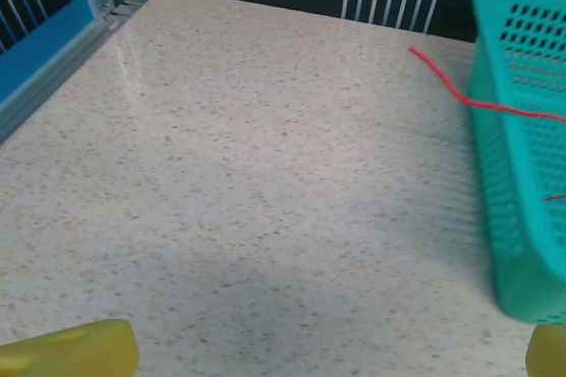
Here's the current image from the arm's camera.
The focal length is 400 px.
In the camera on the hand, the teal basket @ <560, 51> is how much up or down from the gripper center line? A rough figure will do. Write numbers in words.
twenty-three millimetres up
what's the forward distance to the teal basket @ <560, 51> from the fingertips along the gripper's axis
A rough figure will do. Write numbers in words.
three hundred seventy-five millimetres
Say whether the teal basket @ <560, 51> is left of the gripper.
no
